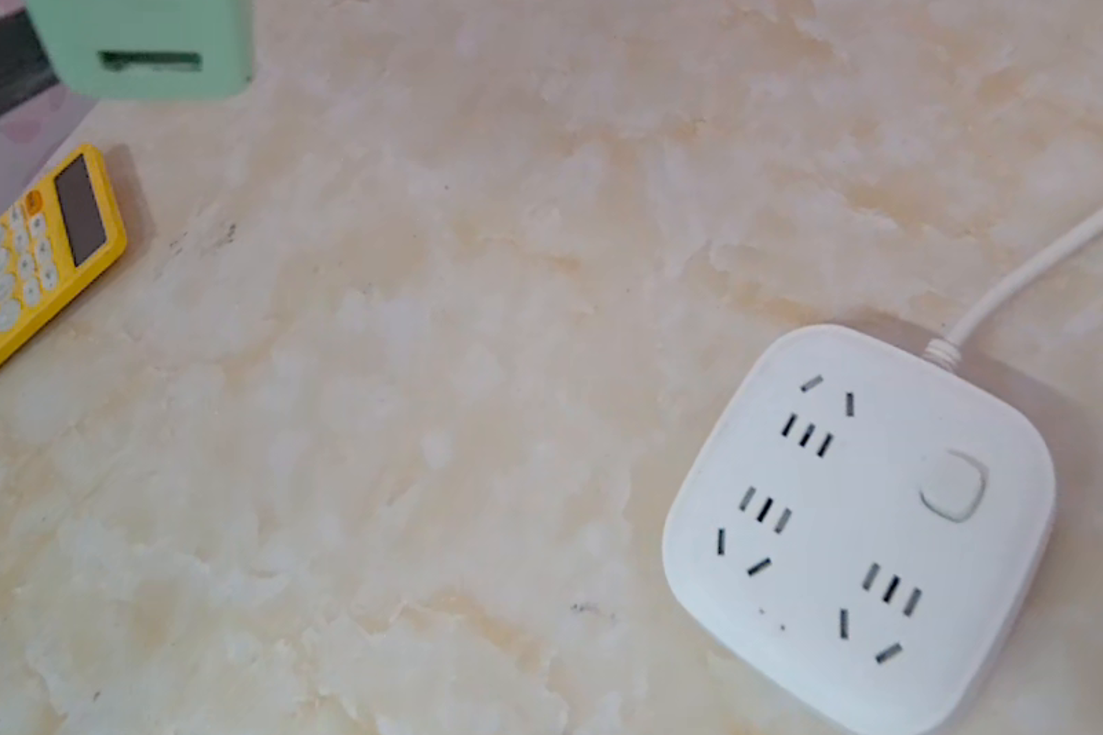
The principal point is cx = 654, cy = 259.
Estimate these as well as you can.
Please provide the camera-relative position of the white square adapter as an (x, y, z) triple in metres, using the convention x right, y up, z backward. (0.062, -0.057, -0.268)
